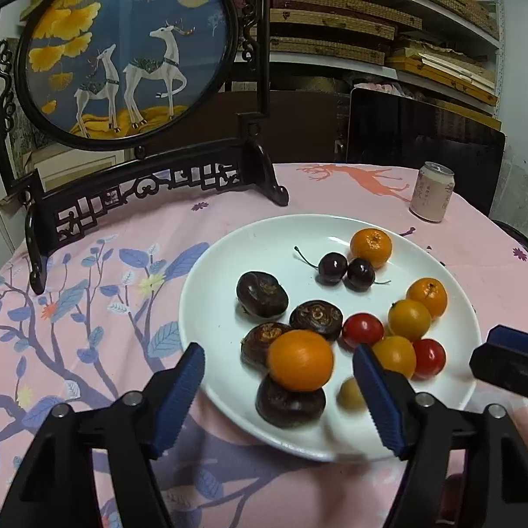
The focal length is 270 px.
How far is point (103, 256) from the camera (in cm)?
28.0
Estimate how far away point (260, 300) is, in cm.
19.9
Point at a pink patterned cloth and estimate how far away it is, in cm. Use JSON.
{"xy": [245, 502], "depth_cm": 11.8}
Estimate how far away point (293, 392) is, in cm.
14.4
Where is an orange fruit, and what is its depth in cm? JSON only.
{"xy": [300, 357], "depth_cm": 13.7}
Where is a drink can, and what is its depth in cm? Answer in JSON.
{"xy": [433, 191], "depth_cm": 35.6}
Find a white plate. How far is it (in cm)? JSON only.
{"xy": [211, 319], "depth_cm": 20.6}
